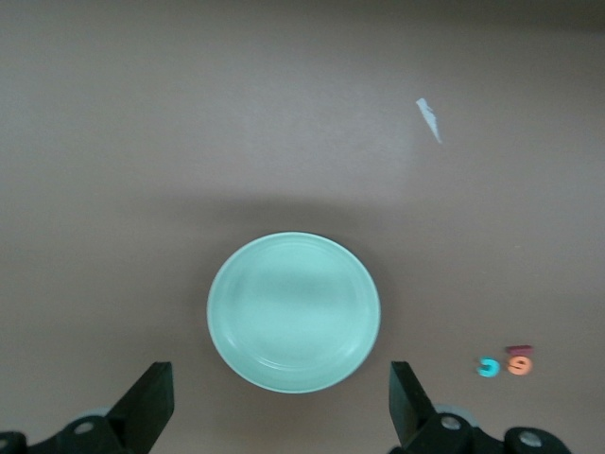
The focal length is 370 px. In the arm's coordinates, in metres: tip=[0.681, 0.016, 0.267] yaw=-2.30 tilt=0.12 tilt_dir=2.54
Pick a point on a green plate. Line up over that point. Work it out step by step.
Green plate: pixel (295, 305)
Going straight down, the gripper lands at: (292, 239)
Offset right in the image ≈ 0.001 m
Offset up in the image ≈ -0.084 m
Image right, in the arm's axes = (cos(yaw), sin(yaw)) = (cos(-2.30), sin(-2.30)) = (-0.666, -0.746)
Image up, in the arm's axes = (-sin(yaw), cos(yaw)) = (0.746, -0.666)
Move = offset right × image right + offset up × image up = 0.001 × (-0.666, -0.746) + (-0.084) × (0.746, -0.666) = (-0.063, 0.055) m
Target = tip + move = (0.681, 0.016) + (-0.063, 0.055) = (0.618, 0.071) m
Length of the move = √((-0.063)² + 0.055²) = 0.084 m
Lined up already (within 0.02 m)? 0.084 ≥ 0.02, so no
